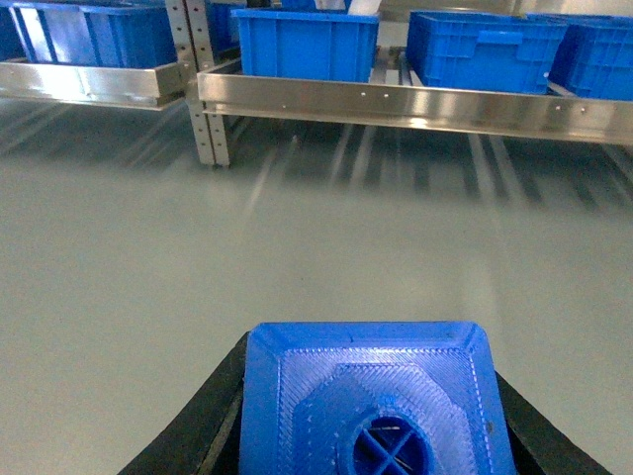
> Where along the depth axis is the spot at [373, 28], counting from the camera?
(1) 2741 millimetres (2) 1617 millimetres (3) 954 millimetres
3
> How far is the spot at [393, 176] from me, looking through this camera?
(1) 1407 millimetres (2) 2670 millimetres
1
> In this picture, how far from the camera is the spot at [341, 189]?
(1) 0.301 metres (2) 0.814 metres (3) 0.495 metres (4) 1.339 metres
4
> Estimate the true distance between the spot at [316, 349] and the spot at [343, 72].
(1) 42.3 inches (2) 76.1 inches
1
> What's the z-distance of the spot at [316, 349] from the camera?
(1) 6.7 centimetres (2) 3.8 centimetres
1
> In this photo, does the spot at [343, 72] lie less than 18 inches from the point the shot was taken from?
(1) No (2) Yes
1
